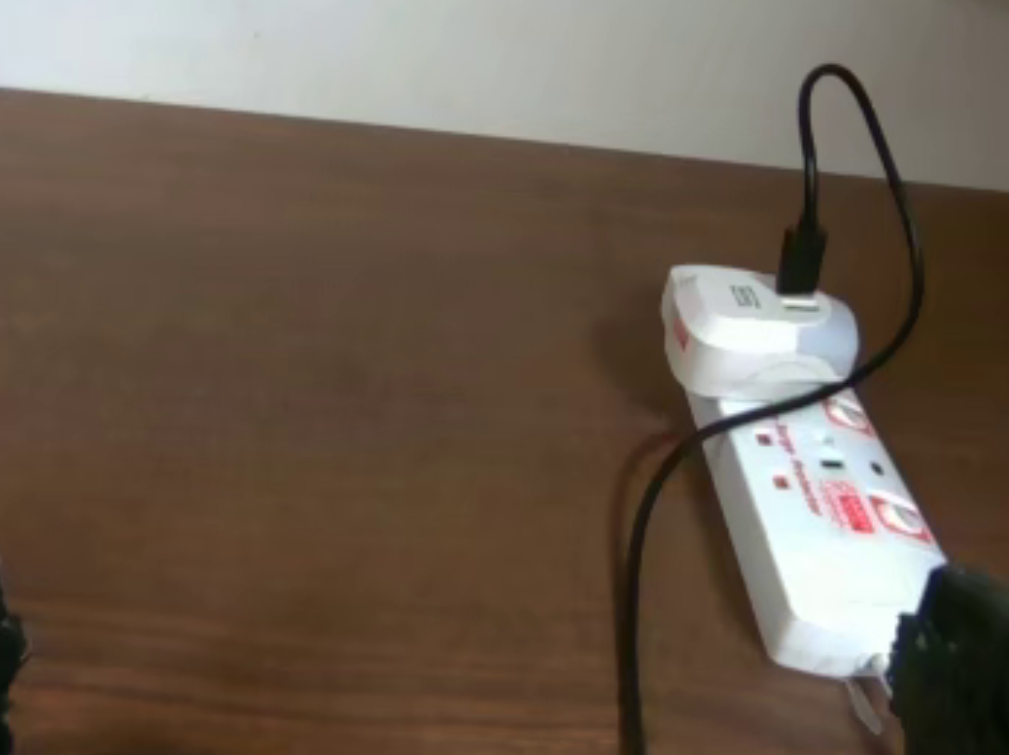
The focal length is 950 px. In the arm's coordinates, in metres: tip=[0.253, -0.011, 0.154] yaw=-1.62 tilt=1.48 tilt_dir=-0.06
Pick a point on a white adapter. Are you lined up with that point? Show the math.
White adapter: at (835, 540)
Spot straight below the gripper: below the picture
Error right in the picture ≈ 0.134 m
Error up in the picture ≈ 0.154 m
Picture right, in the arm's axes = (cos(yaw), sin(yaw)) = (cos(-1.62), sin(-1.62)) = (-0.049, -0.999)
Picture up, in the arm's axes = (-sin(yaw), cos(yaw)) = (0.999, -0.049)
Move = error right × picture right + error up × picture up = 0.134 × (-0.049, -0.999) + 0.154 × (0.999, -0.049) = (0.147, -0.141) m
Goal = tip + move = (0.253, -0.011) + (0.147, -0.141) = (0.400, -0.152) m
Distance to move = √(0.147² + (-0.141)²) = 0.204 m
Lined up (within 0.02 m)? 0.204 ≥ 0.02, so no
